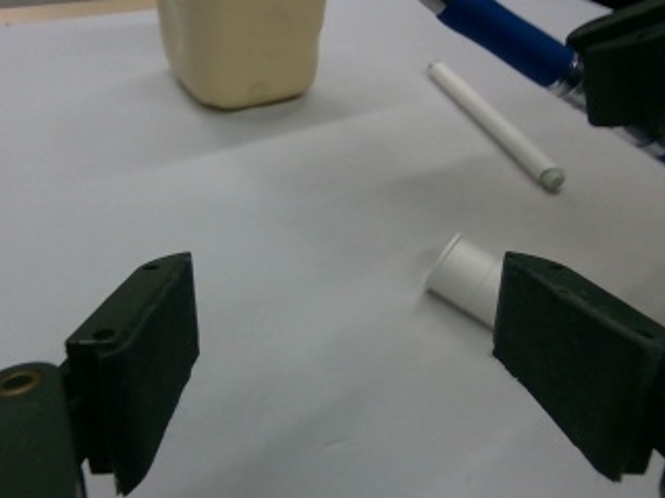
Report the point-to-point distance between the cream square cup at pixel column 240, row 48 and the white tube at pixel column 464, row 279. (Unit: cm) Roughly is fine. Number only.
17
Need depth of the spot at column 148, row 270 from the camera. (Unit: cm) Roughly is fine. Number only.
9
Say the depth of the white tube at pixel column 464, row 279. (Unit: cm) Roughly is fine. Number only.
17
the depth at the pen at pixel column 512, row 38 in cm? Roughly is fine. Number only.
13
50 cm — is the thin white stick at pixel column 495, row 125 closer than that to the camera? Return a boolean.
True
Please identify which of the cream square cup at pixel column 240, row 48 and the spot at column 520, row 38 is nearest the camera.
spot at column 520, row 38
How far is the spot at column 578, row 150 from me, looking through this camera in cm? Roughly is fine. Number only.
30
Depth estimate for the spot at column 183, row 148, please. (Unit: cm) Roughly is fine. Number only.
24
